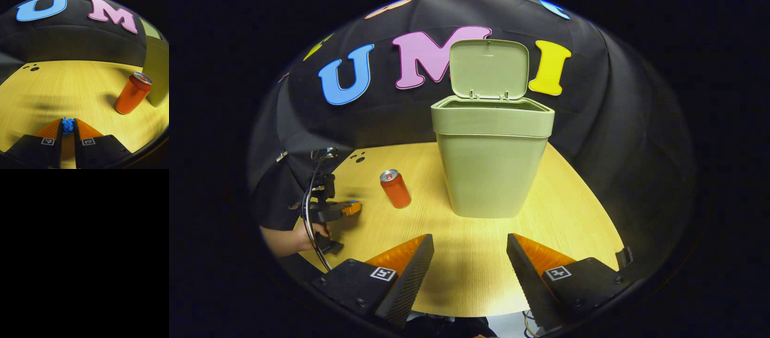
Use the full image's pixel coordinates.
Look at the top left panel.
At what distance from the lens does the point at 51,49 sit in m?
0.359

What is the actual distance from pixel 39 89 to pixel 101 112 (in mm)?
208

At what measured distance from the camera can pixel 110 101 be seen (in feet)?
0.723

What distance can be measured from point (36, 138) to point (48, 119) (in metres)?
0.102

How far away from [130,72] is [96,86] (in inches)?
12.92

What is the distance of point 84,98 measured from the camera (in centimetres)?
21.8

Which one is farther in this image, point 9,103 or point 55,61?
point 55,61

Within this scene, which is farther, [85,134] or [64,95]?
[64,95]

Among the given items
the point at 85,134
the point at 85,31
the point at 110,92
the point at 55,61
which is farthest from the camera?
the point at 55,61

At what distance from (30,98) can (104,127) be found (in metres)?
0.222

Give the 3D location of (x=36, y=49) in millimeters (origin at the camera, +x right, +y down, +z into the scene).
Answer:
(-267, -239, 329)

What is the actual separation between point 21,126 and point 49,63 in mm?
415

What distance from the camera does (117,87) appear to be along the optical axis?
0.288 metres

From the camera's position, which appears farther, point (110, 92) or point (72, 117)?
point (110, 92)

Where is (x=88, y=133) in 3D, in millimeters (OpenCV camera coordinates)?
(10, 74, 81)

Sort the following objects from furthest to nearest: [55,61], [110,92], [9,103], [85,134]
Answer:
1. [55,61]
2. [110,92]
3. [9,103]
4. [85,134]

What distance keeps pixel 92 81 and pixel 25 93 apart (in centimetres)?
25.1

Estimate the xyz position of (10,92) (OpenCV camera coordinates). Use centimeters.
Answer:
(-26.2, 3.1, 17.3)

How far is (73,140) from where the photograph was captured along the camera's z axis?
105mm

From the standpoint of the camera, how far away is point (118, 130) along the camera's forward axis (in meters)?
0.140

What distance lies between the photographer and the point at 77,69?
367 millimetres

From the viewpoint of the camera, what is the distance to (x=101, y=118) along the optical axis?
0.168 metres

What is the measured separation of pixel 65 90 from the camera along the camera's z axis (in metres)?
0.232
